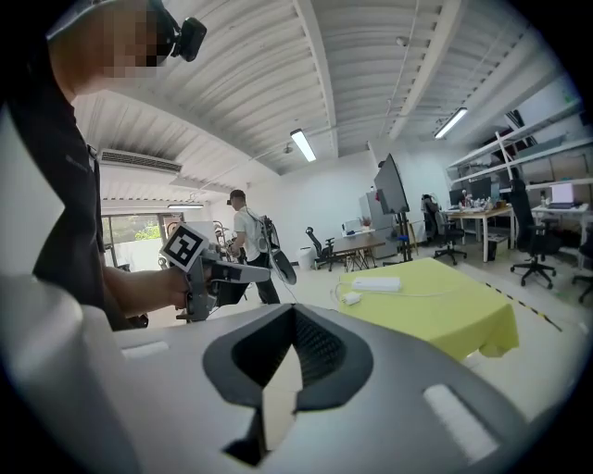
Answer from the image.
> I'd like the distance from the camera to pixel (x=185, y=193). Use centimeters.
Its depth is about 357.3 centimeters.
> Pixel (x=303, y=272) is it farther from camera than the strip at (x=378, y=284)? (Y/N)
Y
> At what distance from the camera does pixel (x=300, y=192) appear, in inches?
149.4 inches.
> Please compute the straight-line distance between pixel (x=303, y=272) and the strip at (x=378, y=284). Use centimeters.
About 286.3 centimeters, straight-line.
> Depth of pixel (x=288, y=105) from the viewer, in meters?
1.617 meters, roughly.
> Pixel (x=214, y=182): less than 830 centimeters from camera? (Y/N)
Y
